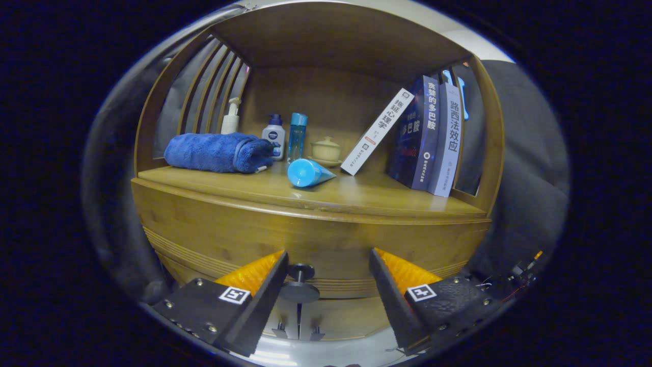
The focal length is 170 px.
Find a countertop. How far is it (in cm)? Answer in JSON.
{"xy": [367, 195], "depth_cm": 18.3}
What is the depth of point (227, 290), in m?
0.06
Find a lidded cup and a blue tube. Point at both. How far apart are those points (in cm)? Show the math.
Lidded cup: at (326, 149), depth ≈ 37.2 cm
Blue tube: at (308, 173), depth ≈ 17.1 cm
Difference in the image plane ≈ 8.7 cm
Depth difference = 37.2 − 17.1 = 20.1 cm
Total distance = √(difference in the image plane² + depth difference²) = √(8.7² + 20.1²) = 21.9 cm
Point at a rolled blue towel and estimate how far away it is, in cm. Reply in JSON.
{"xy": [219, 151], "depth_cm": 18.2}
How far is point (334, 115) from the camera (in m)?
0.45
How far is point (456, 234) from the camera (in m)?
0.16
